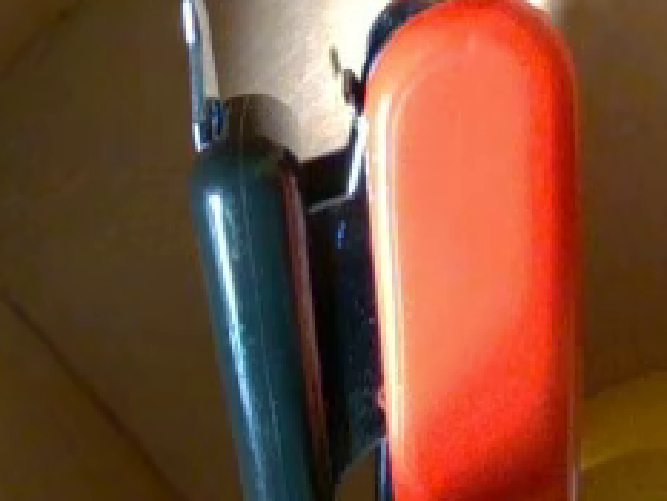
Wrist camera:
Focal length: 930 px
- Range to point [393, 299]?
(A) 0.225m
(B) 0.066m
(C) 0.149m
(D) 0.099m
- B
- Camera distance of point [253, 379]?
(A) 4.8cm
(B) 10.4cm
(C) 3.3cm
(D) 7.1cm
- D
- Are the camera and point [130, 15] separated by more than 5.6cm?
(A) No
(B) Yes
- B
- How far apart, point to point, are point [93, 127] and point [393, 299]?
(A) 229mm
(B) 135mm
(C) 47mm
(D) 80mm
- D
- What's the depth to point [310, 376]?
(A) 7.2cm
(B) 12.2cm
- A
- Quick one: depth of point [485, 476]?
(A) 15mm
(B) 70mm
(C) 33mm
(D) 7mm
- B
